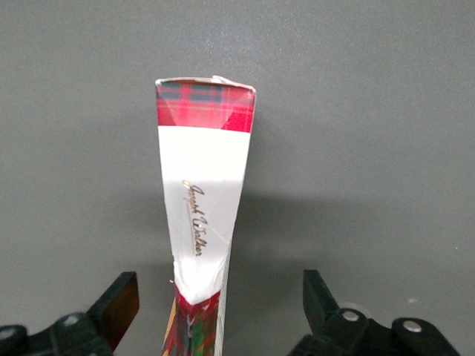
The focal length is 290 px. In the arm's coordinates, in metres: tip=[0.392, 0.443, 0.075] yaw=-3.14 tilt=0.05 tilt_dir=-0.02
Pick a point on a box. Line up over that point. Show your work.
Box: at (204, 215)
Spot straight below the gripper: (218, 273)
Gap right in the picture ≈ -0.001 m
Gap up in the picture ≈ 0.046 m
Picture right, in the arm's axes = (cos(yaw), sin(yaw)) = (cos(-3.14), sin(-3.14)) = (-1.000, -0.002)
Picture up, in the arm's axes = (-sin(yaw), cos(yaw)) = (0.002, -1.000)
Move = gap right × picture right + gap up × picture up = -0.001 × (-1.000, -0.002) + 0.046 × (0.002, -1.000) = (0.001, -0.046) m
Target = tip + move = (0.392, 0.443) + (0.001, -0.046) = (0.393, 0.397) m
Length of the move = √(0.001² + (-0.046)²) = 0.046 m
Lined up already (within 0.02 m)? 0.046 ≥ 0.02, so no
